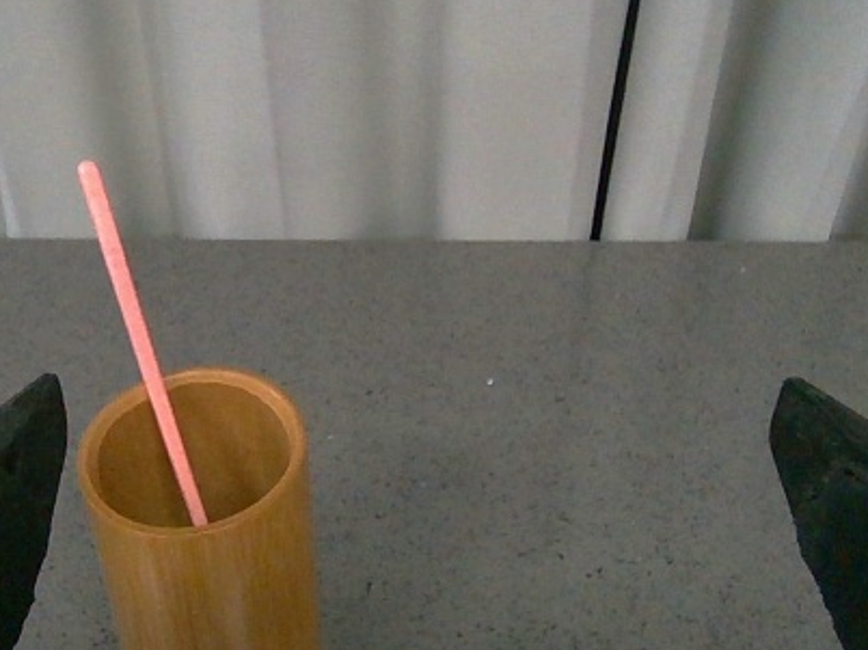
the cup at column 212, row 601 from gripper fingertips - 20.2 centimeters
